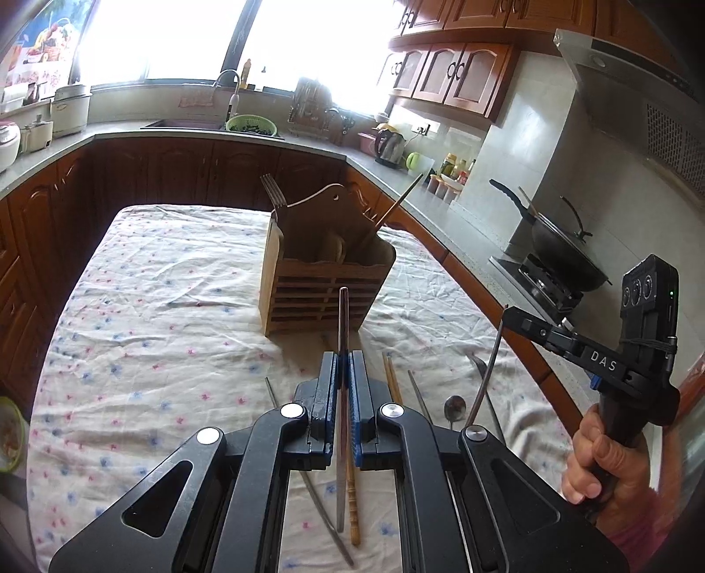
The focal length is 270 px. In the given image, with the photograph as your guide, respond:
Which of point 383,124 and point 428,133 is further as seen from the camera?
point 383,124

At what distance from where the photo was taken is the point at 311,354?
13.21 inches

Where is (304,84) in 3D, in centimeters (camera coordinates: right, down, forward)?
(-21.9, -130.0, 136.0)

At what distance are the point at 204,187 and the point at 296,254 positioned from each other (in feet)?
3.961

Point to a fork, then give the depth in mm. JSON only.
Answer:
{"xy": [273, 190], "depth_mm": 281}

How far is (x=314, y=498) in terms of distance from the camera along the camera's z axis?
195 millimetres

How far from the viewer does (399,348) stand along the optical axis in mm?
393

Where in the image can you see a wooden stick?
(397, 203)

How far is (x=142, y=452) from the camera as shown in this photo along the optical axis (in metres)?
0.167

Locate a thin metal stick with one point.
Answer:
[343, 318]

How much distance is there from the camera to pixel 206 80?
1.308m

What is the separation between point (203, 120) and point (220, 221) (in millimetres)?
1441

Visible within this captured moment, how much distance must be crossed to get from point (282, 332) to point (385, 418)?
29.3 centimetres

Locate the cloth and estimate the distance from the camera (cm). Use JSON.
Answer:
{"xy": [176, 287], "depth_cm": 34.3}

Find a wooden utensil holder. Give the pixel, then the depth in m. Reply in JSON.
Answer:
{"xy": [326, 273], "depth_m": 0.304}

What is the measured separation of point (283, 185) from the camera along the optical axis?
4.496 ft

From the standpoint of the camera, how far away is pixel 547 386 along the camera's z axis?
44.5 cm

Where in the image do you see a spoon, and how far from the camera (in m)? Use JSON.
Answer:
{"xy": [455, 408], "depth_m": 0.313}

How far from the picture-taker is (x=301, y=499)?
0.191 m

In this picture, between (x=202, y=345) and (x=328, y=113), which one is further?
(x=328, y=113)

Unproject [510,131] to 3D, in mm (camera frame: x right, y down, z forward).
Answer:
(682, -630, 792)

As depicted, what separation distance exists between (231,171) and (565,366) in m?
1.520

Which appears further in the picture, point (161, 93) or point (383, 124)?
point (383, 124)
